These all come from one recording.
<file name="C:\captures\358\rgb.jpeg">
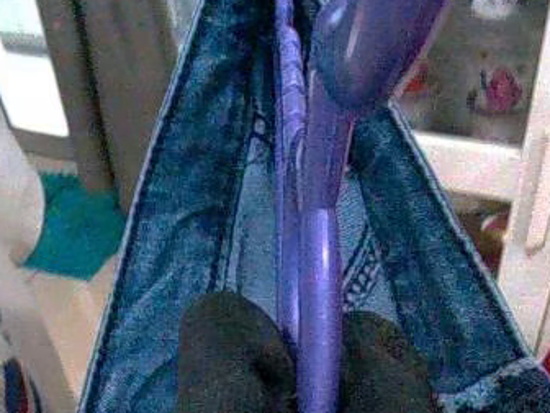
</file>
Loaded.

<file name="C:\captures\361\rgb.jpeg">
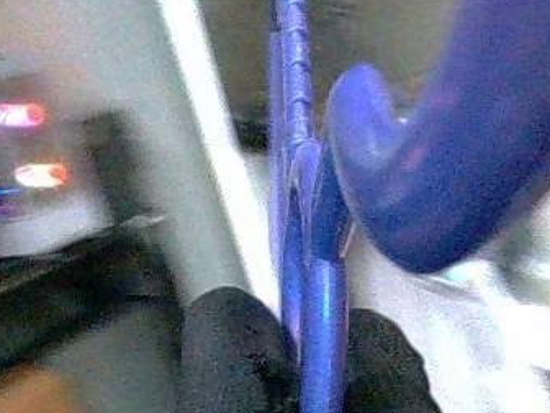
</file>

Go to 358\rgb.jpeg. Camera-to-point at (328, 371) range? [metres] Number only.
0.074
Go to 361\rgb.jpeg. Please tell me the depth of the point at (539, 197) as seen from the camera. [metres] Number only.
0.063
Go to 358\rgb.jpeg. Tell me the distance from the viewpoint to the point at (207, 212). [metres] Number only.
0.180
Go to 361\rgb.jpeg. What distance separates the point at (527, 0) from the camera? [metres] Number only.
0.058
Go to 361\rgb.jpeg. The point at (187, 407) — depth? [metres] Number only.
0.067
